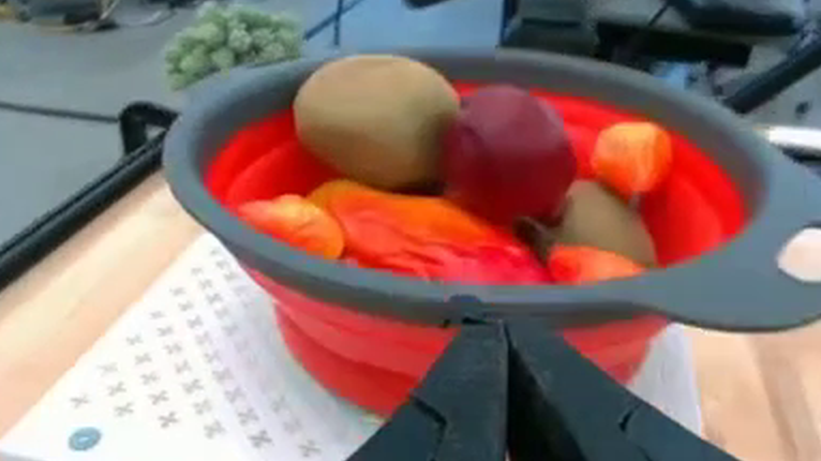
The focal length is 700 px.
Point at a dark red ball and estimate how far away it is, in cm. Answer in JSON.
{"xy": [506, 157], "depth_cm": 22.4}
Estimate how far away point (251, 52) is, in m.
0.675
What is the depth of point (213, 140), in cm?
24.7
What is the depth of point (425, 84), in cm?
25.3
